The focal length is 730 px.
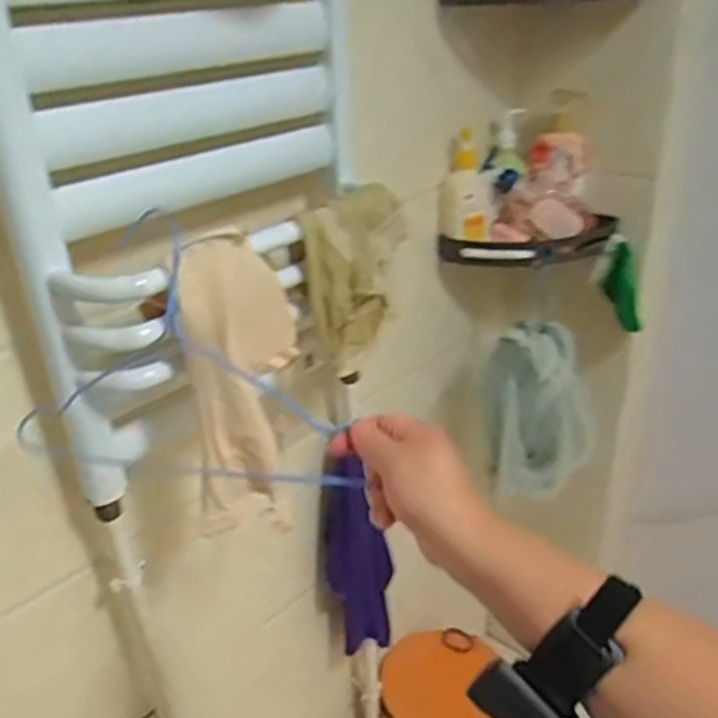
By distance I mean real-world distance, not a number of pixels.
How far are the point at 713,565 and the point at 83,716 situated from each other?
128.0cm

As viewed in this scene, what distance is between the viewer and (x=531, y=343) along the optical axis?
1.183 meters

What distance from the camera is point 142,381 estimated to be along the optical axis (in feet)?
2.445

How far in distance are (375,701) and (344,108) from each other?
110.5 centimetres

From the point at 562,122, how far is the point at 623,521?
838mm

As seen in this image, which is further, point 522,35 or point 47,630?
point 522,35

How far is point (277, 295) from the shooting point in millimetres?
746

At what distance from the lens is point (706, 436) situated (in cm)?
140.4

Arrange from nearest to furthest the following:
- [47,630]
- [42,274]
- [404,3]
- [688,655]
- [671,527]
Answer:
[688,655] < [42,274] < [47,630] < [404,3] < [671,527]

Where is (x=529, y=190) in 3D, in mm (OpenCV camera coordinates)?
(277, -273, 1218)

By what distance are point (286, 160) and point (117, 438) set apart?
39.8 centimetres

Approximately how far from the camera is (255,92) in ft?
2.880

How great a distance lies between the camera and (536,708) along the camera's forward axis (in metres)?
0.405

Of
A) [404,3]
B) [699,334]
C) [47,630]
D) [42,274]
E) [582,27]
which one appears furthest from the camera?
[699,334]

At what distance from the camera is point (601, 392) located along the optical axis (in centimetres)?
134.1

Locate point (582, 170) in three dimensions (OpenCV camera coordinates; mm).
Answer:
(357, -300, 1199)

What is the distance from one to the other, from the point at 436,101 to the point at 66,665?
3.465 ft

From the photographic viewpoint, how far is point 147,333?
71.1cm

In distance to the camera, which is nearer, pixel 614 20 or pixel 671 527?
pixel 614 20

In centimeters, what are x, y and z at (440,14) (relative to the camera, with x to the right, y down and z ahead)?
(12.3, -51.5, 114.0)

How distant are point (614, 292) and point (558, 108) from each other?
31.8 cm

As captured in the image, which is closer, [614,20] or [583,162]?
[614,20]

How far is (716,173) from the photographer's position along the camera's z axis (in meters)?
1.003
